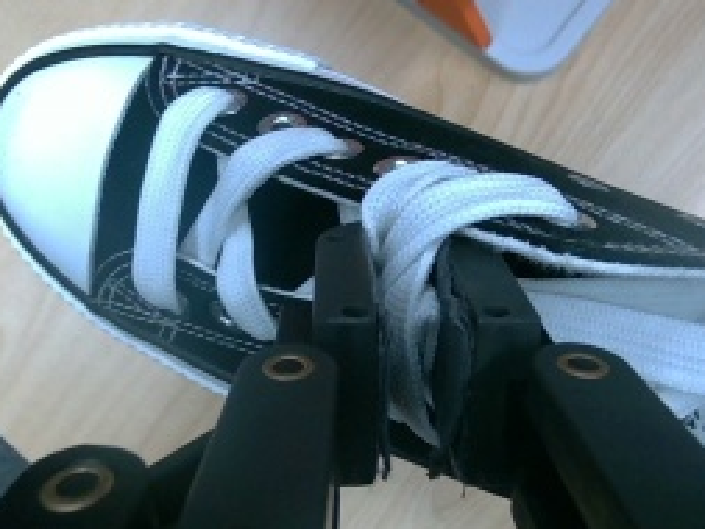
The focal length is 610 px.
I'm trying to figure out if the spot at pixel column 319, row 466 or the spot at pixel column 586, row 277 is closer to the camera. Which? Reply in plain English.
The spot at pixel column 319, row 466 is in front.
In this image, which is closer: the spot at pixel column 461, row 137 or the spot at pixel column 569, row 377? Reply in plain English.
That would be the spot at pixel column 569, row 377.
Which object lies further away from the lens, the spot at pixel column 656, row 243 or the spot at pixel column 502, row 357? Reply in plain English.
The spot at pixel column 656, row 243 is the farther one.
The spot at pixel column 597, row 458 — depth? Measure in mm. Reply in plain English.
Close to 60 mm.
